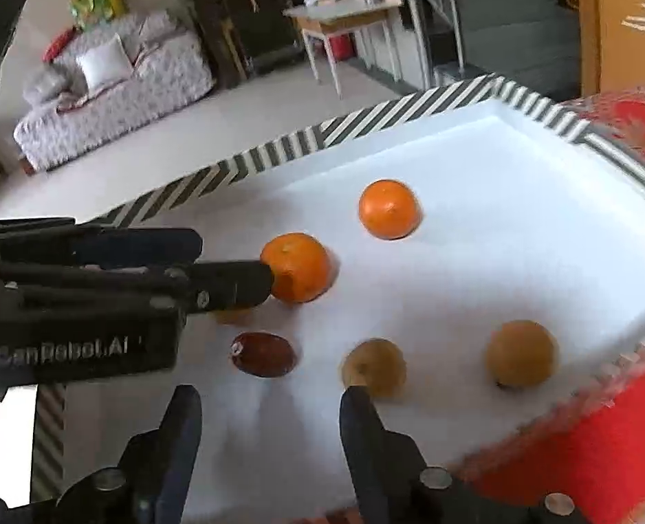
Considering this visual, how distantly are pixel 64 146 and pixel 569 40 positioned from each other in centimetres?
359.8

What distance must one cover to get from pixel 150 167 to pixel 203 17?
4.293 feet

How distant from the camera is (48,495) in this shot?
0.391 feet

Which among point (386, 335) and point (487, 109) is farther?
point (487, 109)

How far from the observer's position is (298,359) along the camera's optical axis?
0.597 feet

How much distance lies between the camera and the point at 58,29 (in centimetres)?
278.3

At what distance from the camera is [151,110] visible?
2866 mm

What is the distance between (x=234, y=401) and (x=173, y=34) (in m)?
3.512

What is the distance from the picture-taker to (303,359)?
0.595 feet

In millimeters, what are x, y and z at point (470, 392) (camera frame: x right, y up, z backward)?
(59, -49, -153)

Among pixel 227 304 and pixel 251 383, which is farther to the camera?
pixel 251 383

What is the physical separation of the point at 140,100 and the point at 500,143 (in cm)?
311.3

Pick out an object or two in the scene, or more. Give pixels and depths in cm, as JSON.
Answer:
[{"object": "white tray", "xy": [501, 133], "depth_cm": 28.1}, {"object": "sofa", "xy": [123, 85], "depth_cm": 267.4}]

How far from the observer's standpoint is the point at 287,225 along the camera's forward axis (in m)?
0.253

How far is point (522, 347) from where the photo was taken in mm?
137

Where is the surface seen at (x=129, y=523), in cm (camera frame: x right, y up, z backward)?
(-3.6, -5.0, -6.4)

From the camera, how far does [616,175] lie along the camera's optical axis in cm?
20.2

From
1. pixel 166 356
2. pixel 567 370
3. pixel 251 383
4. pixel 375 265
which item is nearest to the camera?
pixel 166 356
